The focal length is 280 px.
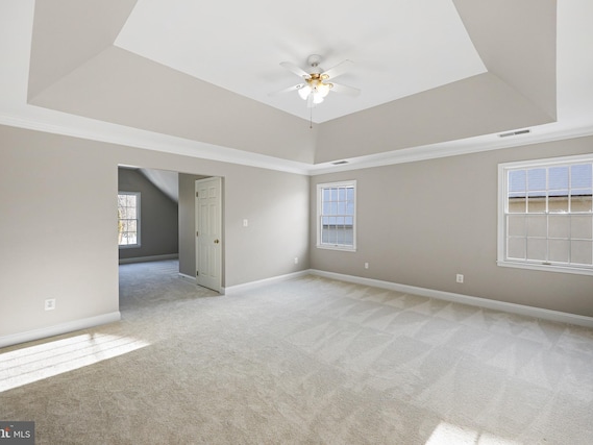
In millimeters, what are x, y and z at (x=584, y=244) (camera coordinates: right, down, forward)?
(3839, 290, 3751)

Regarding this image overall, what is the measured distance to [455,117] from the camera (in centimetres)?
376

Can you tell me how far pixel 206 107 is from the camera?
3.67 m

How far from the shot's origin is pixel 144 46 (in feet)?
8.81

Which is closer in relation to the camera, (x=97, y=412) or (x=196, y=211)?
(x=97, y=412)

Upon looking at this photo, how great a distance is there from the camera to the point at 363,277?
5.90 meters

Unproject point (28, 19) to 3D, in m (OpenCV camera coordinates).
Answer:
(-1.87, -1.42, 1.95)

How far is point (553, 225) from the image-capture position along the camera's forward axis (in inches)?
156

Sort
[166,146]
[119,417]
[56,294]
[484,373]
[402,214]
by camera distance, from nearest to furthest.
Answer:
[119,417], [484,373], [56,294], [166,146], [402,214]

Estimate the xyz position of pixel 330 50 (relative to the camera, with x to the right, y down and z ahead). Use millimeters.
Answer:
(346, -1734, 2822)

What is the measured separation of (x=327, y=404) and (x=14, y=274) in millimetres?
3636

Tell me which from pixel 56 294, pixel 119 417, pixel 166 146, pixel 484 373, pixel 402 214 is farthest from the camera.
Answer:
pixel 402 214

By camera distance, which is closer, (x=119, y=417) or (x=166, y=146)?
(x=119, y=417)

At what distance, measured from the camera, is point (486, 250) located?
4421 mm

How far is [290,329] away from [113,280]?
99.6 inches

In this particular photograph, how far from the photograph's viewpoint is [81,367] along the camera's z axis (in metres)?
2.68

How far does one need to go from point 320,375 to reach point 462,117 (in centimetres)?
362

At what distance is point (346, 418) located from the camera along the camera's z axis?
6.60ft

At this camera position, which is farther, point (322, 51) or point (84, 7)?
point (322, 51)

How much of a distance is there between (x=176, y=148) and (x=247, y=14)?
261 cm

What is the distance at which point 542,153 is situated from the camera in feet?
13.0

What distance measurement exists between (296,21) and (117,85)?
6.55 ft

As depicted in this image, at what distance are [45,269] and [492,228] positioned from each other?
6.14 meters
